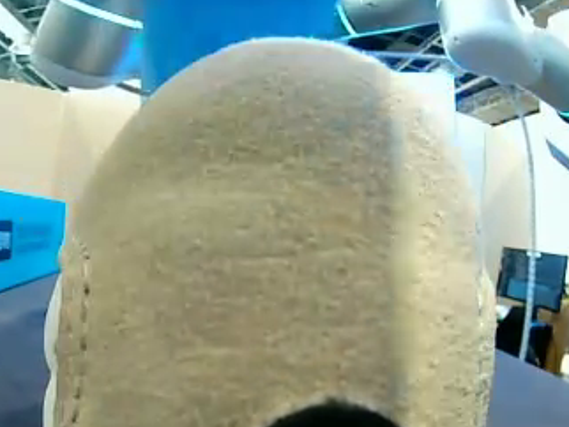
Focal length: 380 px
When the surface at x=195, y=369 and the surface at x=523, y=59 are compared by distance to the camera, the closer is the surface at x=195, y=369.
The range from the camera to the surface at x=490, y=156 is 2.51 m.
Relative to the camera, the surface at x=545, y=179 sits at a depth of 2.75 m.
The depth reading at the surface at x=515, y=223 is 2.52 m.
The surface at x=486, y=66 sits 0.44 m from the camera.
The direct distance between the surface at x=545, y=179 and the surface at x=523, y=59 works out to 3.08 m.
